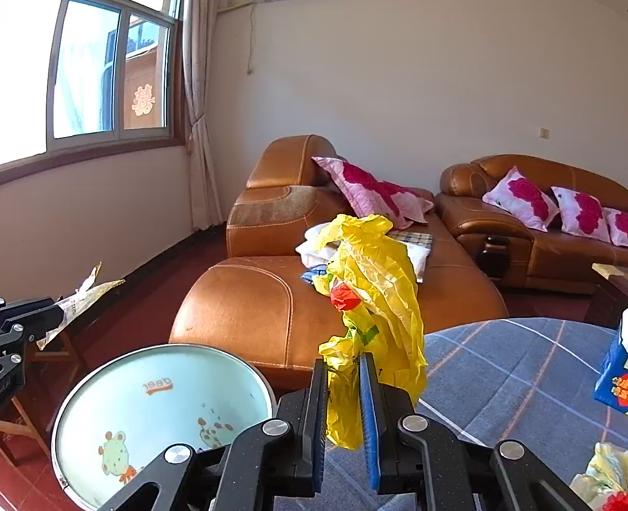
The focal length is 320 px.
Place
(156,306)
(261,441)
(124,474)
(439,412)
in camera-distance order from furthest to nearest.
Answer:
(156,306) → (124,474) → (439,412) → (261,441)

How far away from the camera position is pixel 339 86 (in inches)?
91.14

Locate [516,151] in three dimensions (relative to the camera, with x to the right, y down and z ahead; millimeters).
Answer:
(1679, -928, 2191)

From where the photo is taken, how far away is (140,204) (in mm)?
1876

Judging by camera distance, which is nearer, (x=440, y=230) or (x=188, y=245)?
(x=440, y=230)

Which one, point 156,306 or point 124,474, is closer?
point 124,474

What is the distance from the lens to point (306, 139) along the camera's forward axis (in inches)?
62.77

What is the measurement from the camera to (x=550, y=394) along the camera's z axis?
213mm

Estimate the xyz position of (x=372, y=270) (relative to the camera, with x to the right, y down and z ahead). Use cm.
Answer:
(2.5, 0.6, 13.3)

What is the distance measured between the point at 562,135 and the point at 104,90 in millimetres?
3503

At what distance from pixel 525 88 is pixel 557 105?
1.136 feet

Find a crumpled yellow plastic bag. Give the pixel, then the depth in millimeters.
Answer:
(379, 288), 131 millimeters

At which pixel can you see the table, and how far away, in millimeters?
(523, 376), 240 millimeters

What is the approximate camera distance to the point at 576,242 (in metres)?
1.48

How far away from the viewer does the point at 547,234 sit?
1578 mm

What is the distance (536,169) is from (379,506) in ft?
8.53

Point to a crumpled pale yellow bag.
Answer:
[611, 474]

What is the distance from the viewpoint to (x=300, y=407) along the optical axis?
8.4 cm

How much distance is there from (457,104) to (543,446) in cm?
263.5

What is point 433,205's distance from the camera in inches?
80.53
